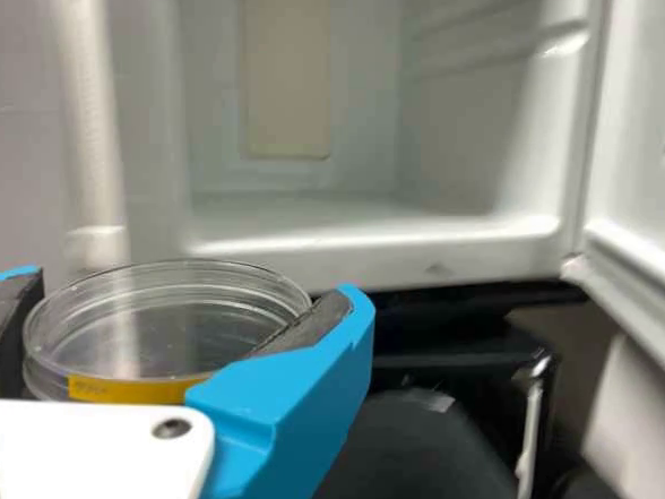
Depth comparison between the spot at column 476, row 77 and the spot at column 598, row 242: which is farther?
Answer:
The spot at column 476, row 77
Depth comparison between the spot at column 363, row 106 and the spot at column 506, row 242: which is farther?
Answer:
The spot at column 363, row 106
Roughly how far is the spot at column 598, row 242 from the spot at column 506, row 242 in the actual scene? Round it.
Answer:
Approx. 6 centimetres
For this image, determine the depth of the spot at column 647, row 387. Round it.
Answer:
Approx. 37 centimetres
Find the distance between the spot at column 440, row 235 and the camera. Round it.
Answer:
Approx. 34 centimetres
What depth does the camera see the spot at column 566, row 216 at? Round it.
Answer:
Approx. 37 centimetres
